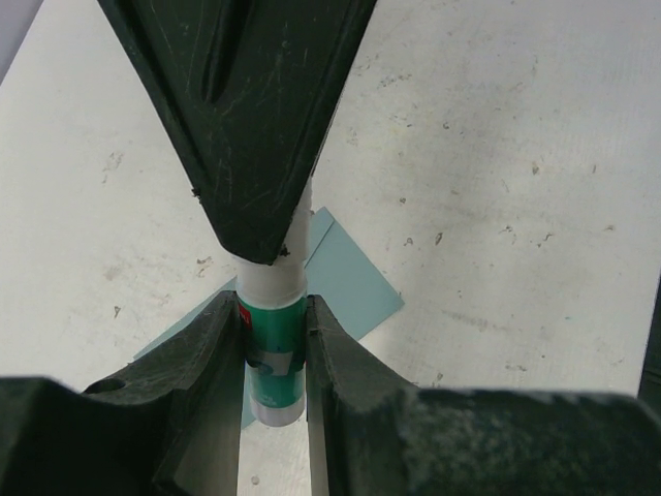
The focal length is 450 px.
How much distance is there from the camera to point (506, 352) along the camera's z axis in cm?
34.8

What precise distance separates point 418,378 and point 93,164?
1.271 feet

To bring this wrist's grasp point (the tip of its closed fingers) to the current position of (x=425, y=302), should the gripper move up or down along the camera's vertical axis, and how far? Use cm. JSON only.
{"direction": "down", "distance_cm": 2.5}

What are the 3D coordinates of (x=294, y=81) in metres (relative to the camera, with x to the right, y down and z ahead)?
(-0.007, -0.031, 0.084)

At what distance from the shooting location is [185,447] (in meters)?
0.07

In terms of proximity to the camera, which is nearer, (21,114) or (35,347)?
(35,347)

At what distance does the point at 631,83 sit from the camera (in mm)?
389

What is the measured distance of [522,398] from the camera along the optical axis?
34 millimetres

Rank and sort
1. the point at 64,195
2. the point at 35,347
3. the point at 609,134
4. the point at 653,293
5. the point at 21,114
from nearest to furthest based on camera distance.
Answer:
the point at 653,293 → the point at 609,134 → the point at 35,347 → the point at 64,195 → the point at 21,114

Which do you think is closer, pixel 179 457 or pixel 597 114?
pixel 179 457

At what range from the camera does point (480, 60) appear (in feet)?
1.37

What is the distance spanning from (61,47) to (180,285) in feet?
1.15

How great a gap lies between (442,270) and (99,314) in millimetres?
316

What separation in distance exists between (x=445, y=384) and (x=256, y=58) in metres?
0.32

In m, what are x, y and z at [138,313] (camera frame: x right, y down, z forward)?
(-0.179, 0.061, 0.402)

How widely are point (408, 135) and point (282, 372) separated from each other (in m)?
0.32

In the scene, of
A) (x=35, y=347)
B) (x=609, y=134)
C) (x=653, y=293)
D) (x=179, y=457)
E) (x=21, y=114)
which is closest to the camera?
(x=179, y=457)

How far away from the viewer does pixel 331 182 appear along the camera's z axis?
0.41 metres

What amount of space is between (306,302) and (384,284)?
0.837ft

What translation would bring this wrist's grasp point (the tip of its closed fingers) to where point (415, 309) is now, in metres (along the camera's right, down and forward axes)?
(0.087, 0.031, 0.218)

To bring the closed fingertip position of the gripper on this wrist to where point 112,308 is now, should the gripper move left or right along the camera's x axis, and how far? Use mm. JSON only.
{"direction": "left", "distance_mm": 189}

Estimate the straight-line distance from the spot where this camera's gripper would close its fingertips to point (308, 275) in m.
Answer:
0.24

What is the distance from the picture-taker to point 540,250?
0.36 meters

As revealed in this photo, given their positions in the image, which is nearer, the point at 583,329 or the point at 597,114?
the point at 583,329

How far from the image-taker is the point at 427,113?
1.347 feet

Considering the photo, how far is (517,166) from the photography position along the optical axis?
0.39 m

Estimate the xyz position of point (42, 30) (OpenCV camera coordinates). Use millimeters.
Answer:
(-357, -271, 522)
